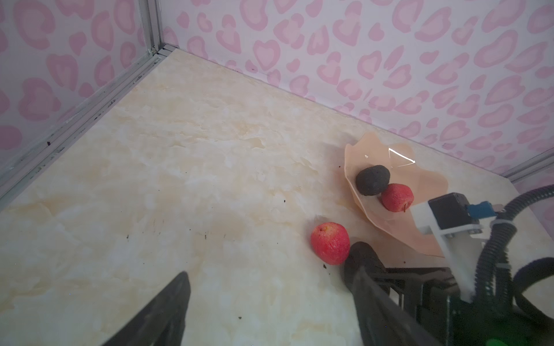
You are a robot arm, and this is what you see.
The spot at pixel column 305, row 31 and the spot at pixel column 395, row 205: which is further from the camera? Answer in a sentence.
The spot at pixel column 305, row 31 lies farther out.
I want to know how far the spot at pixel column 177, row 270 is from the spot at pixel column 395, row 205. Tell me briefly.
Somewhere around 0.392 m.
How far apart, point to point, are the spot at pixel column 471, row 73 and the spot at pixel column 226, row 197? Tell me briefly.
Estimated: 0.652 m.
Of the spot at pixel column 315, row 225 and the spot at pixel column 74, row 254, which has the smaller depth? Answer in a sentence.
The spot at pixel column 74, row 254 is the nearer one.
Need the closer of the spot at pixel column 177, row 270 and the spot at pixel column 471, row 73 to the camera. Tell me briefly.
The spot at pixel column 177, row 270.
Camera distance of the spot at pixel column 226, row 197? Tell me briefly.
About 0.318 m.
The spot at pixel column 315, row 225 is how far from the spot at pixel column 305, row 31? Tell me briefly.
Around 0.427 m, point to point.
